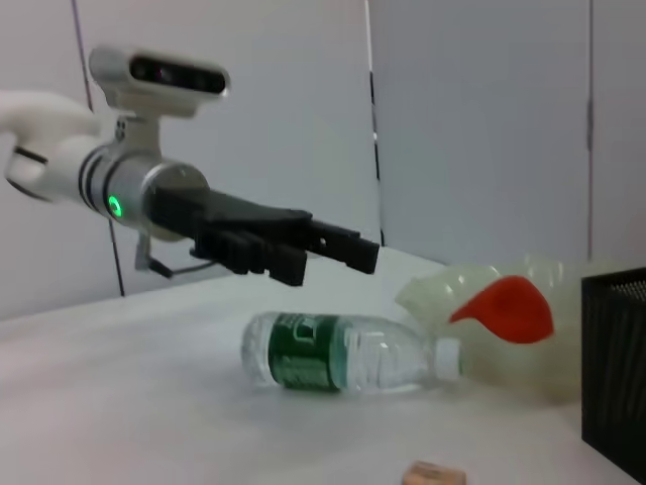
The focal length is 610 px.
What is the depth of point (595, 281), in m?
0.375
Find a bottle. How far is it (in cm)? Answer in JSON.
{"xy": [347, 355], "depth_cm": 47.1}
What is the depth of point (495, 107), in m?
0.711
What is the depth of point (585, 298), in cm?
37.4
